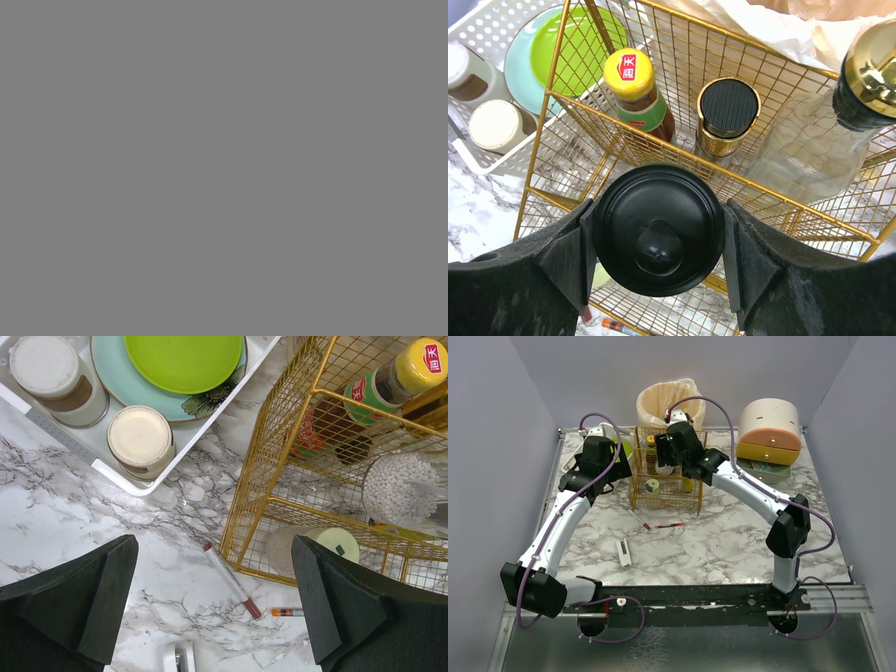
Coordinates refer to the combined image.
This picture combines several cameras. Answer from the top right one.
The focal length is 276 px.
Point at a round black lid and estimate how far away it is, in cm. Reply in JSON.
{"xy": [658, 228], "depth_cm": 11.7}
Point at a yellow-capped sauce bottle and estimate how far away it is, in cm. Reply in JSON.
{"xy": [632, 81], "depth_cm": 17.3}
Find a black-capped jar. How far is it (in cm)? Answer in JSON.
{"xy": [728, 107], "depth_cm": 18.5}
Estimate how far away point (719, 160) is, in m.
0.253
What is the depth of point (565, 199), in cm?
31.0
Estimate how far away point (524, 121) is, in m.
0.345
